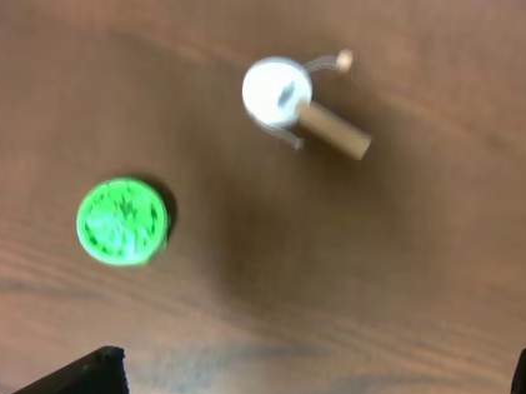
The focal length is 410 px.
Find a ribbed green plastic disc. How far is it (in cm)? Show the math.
Position in the image: (124, 219)
Edges: (76, 222), (169, 222)
Size in the image = 169 - 76 = 93 px
Physical size ≈ 5.3 cm
Depth = focal length * physical size / size in the image = 410 * 5.3 / 93 = 23.4 cm
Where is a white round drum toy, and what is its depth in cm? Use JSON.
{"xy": [276, 86], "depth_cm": 28.9}
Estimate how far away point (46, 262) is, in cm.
25.3
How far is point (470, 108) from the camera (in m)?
0.324
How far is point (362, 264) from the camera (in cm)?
28.4
